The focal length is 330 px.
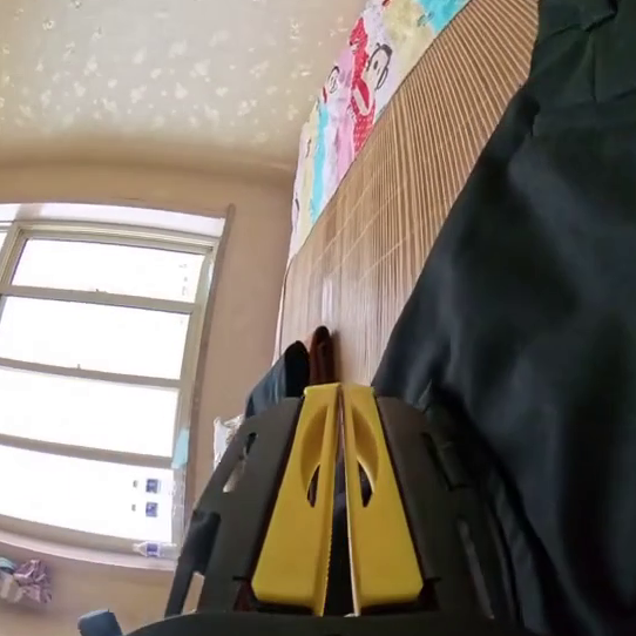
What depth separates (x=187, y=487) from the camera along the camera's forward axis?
1325mm

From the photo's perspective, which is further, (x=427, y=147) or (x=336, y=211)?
(x=336, y=211)

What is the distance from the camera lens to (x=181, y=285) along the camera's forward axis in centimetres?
191.0

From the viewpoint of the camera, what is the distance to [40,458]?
4.397ft

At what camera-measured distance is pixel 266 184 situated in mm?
1939

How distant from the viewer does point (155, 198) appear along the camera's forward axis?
1.754 m

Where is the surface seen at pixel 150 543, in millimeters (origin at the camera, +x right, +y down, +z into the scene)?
(-884, 1087, 1262)

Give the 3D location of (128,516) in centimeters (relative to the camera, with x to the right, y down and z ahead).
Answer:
(-104.8, 99.6, 135.7)

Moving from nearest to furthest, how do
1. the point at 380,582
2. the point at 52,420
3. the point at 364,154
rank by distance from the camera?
the point at 380,582, the point at 364,154, the point at 52,420

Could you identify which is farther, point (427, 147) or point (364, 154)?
point (364, 154)

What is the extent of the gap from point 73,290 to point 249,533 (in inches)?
87.73

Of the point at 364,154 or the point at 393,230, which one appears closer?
the point at 393,230

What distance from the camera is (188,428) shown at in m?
1.441

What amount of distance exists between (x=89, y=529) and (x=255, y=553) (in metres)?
2.032

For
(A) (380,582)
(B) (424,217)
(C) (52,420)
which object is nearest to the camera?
(A) (380,582)

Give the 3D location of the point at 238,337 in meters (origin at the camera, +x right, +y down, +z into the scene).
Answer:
(-0.397, 0.088, 1.619)

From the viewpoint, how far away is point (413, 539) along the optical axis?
58 millimetres

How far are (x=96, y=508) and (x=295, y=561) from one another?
198.8 centimetres

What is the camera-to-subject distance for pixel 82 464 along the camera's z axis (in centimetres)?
139.9

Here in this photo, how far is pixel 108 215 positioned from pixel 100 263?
0.980 feet

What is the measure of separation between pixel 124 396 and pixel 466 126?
6.161ft

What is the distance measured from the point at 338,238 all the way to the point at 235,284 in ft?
3.667

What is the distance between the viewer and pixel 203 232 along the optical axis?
194.7 cm
